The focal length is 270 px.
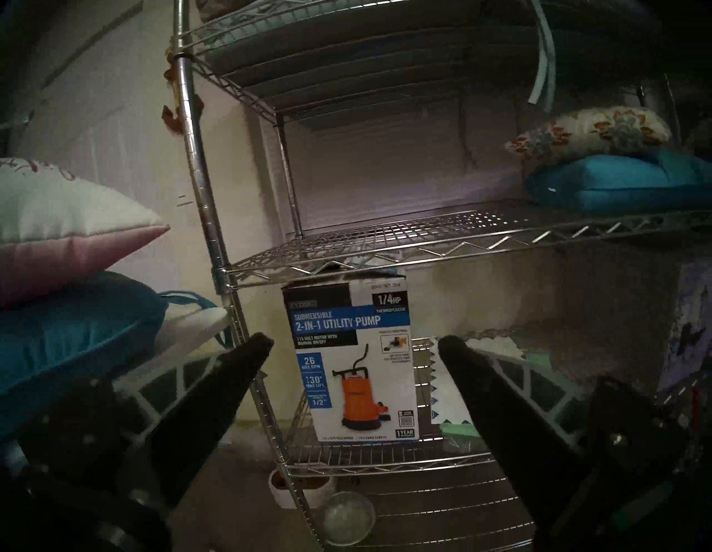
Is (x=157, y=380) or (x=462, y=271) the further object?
(x=462, y=271)

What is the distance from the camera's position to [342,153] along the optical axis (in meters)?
0.883

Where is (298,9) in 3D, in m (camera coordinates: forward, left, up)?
(0.319, 0.078, 0.374)

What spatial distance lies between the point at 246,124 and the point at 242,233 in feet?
1.152

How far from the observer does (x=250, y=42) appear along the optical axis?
0.374 meters

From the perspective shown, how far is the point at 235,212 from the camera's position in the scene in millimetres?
888

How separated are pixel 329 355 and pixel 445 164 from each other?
0.721m

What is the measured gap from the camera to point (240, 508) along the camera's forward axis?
0.899 meters

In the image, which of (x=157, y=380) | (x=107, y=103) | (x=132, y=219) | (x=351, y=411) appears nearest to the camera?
(x=157, y=380)

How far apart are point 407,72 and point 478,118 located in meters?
0.353

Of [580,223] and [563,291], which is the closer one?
[580,223]

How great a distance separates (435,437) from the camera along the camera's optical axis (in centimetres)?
48.7

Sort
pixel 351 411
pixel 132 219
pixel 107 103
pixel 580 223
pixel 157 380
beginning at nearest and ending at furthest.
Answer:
pixel 157 380 < pixel 132 219 < pixel 580 223 < pixel 351 411 < pixel 107 103

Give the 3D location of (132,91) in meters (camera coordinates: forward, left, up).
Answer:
(0.828, 0.850, 0.700)

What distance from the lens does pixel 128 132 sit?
2.863 ft

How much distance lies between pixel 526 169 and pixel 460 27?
22.69 inches

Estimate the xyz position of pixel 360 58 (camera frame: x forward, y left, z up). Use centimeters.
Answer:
(49.4, -1.4, 43.0)

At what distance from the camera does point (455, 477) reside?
0.830 metres

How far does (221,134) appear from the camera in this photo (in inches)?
32.74

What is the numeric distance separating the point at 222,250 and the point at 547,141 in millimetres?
630

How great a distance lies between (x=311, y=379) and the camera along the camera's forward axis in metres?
0.474

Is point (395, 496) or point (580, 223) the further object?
point (395, 496)

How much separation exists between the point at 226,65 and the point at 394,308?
1.708 feet
